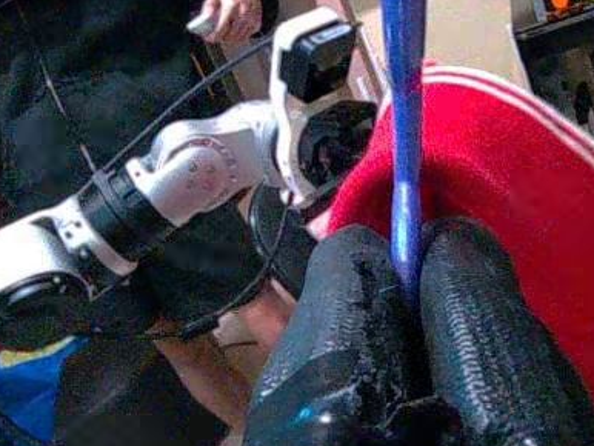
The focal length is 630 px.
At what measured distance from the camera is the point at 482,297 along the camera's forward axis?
6.8cm

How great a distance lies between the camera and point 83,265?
0.432 m

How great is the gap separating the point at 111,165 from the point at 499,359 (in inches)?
16.66

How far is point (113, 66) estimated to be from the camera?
0.948 metres

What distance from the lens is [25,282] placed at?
0.404 meters

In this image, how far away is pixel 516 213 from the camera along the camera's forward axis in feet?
0.382

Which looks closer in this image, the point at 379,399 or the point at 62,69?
the point at 379,399

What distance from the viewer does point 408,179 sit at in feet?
0.282

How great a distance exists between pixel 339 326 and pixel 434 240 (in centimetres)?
2.2

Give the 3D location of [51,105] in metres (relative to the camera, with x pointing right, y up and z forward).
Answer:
(-0.356, 0.174, 0.941)

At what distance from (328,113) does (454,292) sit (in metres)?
0.322

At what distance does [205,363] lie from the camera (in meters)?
1.259

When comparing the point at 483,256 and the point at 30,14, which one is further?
the point at 30,14

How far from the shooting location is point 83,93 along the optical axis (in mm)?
941

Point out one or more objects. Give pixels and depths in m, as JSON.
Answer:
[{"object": "person", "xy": [71, 11], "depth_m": 0.929}]

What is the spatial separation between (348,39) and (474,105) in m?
0.244

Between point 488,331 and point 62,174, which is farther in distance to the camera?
point 62,174

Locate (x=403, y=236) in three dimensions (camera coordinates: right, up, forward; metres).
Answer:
(0.014, -0.002, 0.083)
